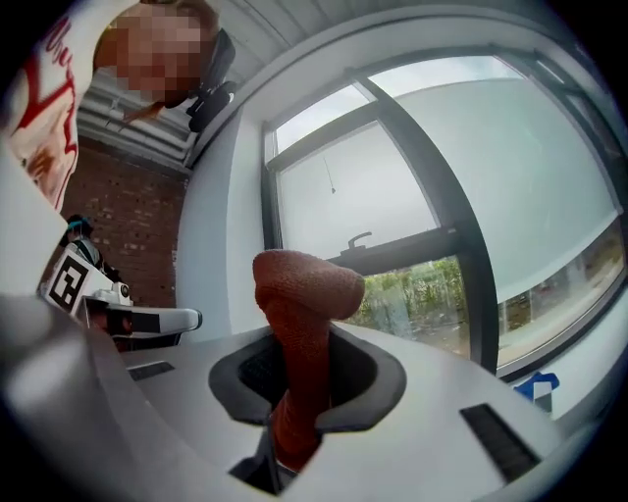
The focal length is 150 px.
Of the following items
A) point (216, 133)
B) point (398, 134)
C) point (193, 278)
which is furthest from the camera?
point (216, 133)

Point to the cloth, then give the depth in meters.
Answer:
(299, 333), 0.076 meters

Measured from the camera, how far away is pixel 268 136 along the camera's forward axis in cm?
115.4

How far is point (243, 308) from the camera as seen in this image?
623mm

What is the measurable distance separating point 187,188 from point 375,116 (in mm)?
1966

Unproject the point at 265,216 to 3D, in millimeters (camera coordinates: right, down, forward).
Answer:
(-303, -203, 932)

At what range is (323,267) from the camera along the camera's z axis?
0.089 metres

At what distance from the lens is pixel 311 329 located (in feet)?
0.255

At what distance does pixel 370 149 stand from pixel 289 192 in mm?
598

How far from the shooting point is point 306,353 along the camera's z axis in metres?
0.074

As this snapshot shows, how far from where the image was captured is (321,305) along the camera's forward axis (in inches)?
3.13

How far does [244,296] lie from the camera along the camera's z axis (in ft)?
2.134

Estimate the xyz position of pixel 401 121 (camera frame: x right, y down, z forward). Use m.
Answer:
(0.475, -0.671, 0.575)

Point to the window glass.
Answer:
(383,196)

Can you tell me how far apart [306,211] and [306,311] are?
88.2 centimetres

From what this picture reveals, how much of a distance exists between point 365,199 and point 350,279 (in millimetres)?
754

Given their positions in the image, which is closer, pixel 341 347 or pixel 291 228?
pixel 341 347

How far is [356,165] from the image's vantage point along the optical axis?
31.05 inches

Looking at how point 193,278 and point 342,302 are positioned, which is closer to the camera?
point 342,302
